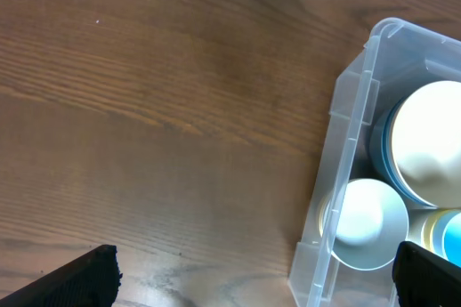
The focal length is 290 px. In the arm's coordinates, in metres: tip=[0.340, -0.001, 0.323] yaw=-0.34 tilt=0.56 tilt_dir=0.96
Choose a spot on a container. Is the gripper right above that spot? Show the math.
Container: pixel (409, 58)
Spot straight below the gripper: (210, 197)
Offset right in the image ~ 0.261 m
Offset up in the image ~ 0.192 m
Image right, in the arm's axes = (cos(yaw), sin(yaw)) = (cos(-0.34), sin(-0.34)) = (0.943, -0.333)
Image up, in the arm's axes = (-sin(yaw), cos(yaw)) = (0.333, 0.943)
Move = offset right * image right + offset up * image up = 0.261 * (0.943, -0.333) + 0.192 * (0.333, 0.943) = (0.310, 0.094) m
New position = tip + move = (0.340, -0.001) + (0.310, 0.094) = (0.650, 0.093) m
Length of the move = sqrt(0.310**2 + 0.094**2) = 0.324 m
Lined up (within 0.02 m)? 0.324 >= 0.02, so no
